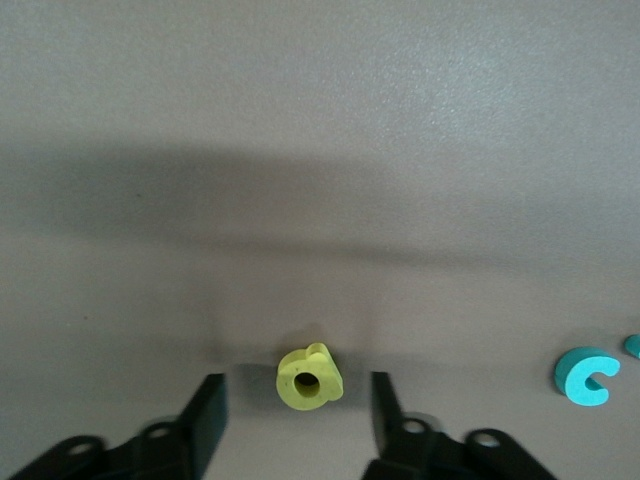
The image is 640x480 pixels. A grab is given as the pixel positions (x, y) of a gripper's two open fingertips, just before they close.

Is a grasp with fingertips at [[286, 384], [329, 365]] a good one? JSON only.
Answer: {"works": false, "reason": "too_narrow"}

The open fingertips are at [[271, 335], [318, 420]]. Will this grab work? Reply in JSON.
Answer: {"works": true}

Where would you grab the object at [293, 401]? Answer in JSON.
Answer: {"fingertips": [[258, 397], [358, 350]]}

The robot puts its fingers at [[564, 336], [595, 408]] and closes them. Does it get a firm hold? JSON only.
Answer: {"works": true}

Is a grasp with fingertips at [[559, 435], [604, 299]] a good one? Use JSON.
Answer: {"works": true}

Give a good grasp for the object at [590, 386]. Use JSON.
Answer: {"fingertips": [[533, 365], [624, 377]]}

